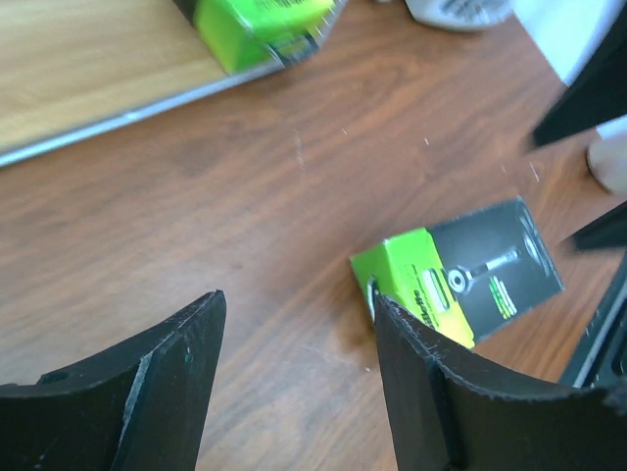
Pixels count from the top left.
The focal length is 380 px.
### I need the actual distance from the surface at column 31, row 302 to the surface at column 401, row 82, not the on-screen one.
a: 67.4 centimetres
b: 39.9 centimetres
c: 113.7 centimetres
b

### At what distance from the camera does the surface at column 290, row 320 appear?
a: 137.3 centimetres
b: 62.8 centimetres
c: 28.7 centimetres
c

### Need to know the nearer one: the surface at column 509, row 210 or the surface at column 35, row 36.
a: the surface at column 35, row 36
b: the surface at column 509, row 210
a

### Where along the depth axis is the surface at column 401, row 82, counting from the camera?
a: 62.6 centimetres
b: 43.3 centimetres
b

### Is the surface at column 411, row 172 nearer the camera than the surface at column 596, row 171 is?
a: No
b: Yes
b

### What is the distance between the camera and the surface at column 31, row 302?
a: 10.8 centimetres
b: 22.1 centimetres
b

